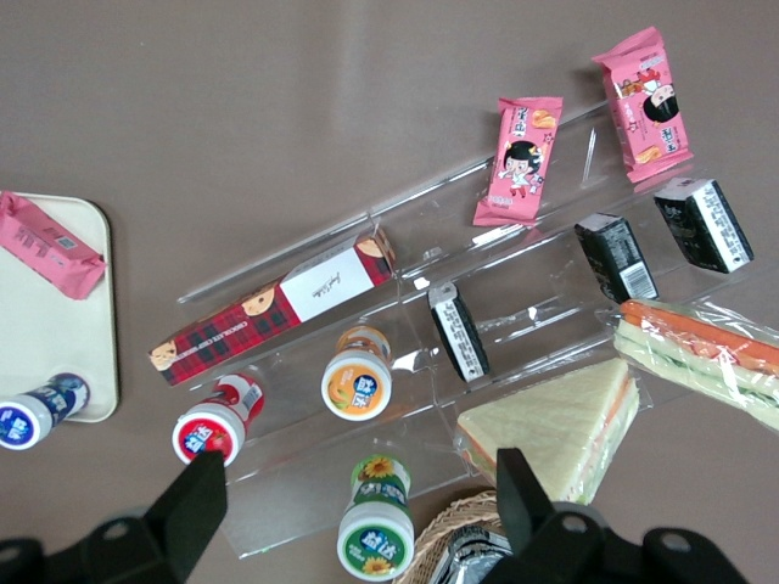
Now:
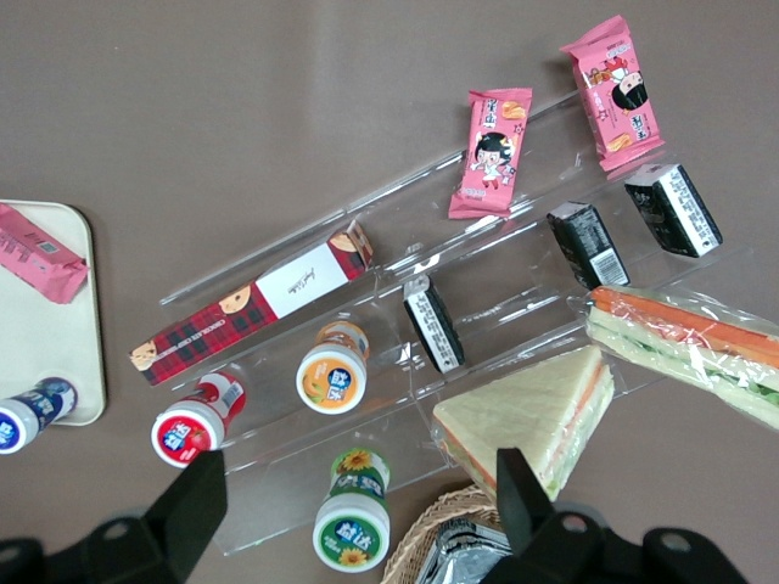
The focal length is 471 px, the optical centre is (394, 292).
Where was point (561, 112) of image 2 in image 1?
[588, 122]
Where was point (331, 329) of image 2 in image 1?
[354, 334]
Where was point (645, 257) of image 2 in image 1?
[671, 270]
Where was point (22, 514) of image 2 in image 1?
[30, 508]
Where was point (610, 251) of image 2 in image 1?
[640, 264]
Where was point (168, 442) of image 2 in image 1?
[189, 444]
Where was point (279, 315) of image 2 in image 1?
[302, 319]
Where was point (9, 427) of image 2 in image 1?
[23, 423]
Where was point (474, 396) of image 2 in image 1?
[499, 406]
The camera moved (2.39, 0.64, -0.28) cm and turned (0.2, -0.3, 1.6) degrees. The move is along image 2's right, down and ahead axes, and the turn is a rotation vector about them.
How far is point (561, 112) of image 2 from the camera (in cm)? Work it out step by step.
Same point in image 1: (588, 122)
Lens distortion: small
With the camera's turn undone = (588, 122) rotated by (-0.2, 0.3, -1.6) degrees = (586, 118)
Disparity in x = 586 − 561 = 25 px
Pixels from centre = 586 − 394 = 192 px
Depth = (focal length × move right − pixels from centre × move ahead) ÷ disparity = (471 × 2.39 − 192 × (-0.28)) ÷ 25 = (1125.69 − (-53.76)) ÷ 25 = 1179.45 ÷ 25 = 47.2 cm
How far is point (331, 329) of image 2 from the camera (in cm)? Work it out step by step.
Same point in image 1: (354, 334)
Lens distortion: small
With the camera's turn undone = (354, 334) rotated by (-0.2, 0.3, -1.6) degrees = (358, 337)
Disparity in x = 358 − 331 = 27 px
Pixels from centre = 358 − 394 = -36 px
Depth = (focal length × move right − pixels from centre × move ahead) ÷ disparity = (471 × 2.39 − (-36) × (-0.28)) ÷ 27 = (1125.69 − 10.08) ÷ 27 = 1115.61 ÷ 27 = 41.3 cm
